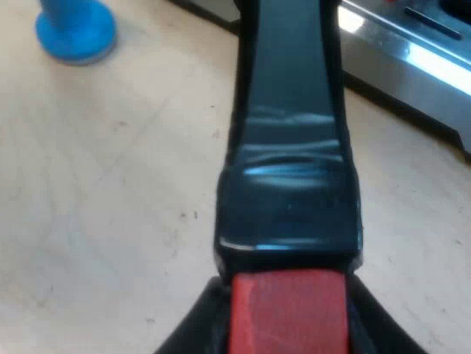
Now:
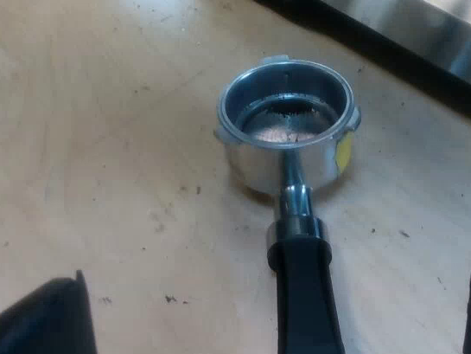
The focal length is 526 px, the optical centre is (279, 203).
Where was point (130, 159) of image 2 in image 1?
[130, 196]
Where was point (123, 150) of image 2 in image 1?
[122, 187]
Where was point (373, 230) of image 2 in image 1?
hidden
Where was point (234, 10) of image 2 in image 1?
[180, 27]
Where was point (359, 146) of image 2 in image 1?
hidden
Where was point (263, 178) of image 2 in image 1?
hidden
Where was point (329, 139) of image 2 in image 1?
hidden
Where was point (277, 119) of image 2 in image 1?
hidden
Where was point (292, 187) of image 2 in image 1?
hidden
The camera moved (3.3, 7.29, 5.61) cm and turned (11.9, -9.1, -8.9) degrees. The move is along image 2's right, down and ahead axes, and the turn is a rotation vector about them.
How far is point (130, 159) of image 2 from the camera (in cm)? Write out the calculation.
Same point in image 1: (130, 196)
Lens distortion: small
Without the rotation = (130, 196) rotated by (-11.9, 9.1, 8.9) degrees = (210, 288)
Disparity in y = 288 - 159 = 129 px
Pixels from centre = 288 - 203 = 85 px
Depth = (focal length * move down - pixels from centre * move ahead) / disparity = (526 * 7.29 - 85 * 5.61) / 129 = (3834.54 - 476.85) / 129 = 3357.69 / 129 = 26.0 cm
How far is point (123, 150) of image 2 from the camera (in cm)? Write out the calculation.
Same point in image 1: (122, 187)
Lens distortion: small
Without the rotation = (122, 187) rotated by (-11.9, 9.1, 8.9) degrees = (204, 278)
Disparity in y = 278 - 150 = 128 px
Pixels from centre = 278 - 203 = 75 px
Depth = (focal length * move down - pixels from centre * move ahead) / disparity = (526 * 7.29 - 75 * 5.61) / 128 = (3834.54 - 420.75) / 128 = 3413.79 / 128 = 26.7 cm
